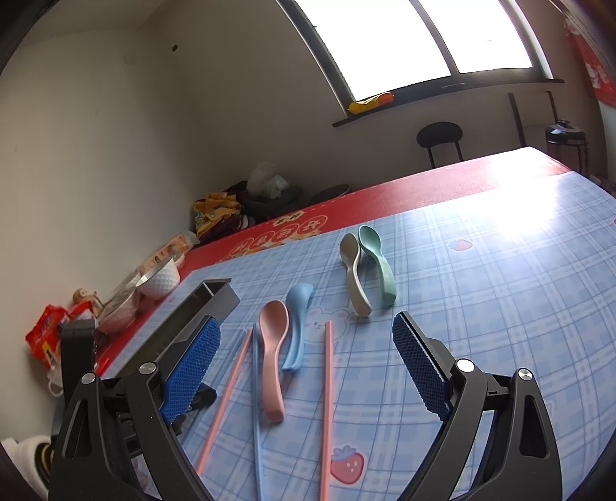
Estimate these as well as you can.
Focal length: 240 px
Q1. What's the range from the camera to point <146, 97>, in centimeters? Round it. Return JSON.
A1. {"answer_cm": 92}

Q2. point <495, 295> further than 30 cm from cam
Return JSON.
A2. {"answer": false}

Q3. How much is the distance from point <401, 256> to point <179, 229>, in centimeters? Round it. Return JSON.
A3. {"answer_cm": 112}

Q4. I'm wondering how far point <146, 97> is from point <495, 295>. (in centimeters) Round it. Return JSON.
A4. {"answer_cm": 164}

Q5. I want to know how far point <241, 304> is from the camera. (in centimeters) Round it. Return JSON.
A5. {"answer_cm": 36}

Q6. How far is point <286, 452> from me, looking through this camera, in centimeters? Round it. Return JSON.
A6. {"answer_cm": 13}

